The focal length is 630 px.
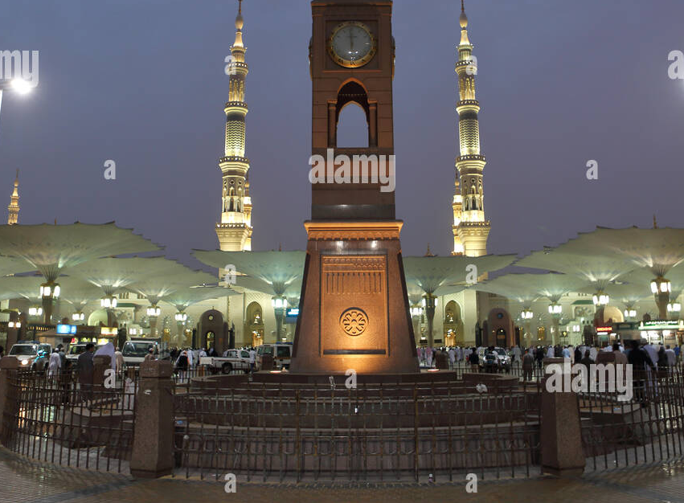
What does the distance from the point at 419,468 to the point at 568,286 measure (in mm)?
50703

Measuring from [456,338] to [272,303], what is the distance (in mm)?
18979

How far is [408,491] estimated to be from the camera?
735cm

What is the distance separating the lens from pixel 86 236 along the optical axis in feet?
119

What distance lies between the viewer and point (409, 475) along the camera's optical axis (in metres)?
8.15

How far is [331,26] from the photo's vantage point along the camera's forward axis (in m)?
13.8

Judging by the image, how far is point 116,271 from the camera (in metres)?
47.6

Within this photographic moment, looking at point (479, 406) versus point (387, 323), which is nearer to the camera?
point (479, 406)

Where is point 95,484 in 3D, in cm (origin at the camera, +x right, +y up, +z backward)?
(-290, -272, -769)

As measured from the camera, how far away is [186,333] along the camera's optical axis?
223 ft

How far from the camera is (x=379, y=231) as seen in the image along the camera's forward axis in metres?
12.9

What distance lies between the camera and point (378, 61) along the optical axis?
13.6 meters

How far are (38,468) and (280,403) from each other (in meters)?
3.44

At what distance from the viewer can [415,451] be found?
7877 mm

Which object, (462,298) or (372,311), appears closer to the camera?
(372,311)

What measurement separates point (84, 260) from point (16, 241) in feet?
13.7

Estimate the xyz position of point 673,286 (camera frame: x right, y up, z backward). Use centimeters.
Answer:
(2707, -281, -5161)

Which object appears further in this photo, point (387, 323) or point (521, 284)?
point (521, 284)

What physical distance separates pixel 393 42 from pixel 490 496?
10.8 meters

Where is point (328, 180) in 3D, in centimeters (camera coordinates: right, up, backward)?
(-29, 152, -1337)

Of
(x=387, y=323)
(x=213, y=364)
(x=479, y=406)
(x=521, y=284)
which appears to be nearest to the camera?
(x=479, y=406)

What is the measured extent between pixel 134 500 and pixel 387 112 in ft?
30.7

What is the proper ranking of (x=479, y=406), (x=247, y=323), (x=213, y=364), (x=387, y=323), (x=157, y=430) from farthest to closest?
(x=247, y=323) > (x=213, y=364) > (x=387, y=323) > (x=479, y=406) > (x=157, y=430)
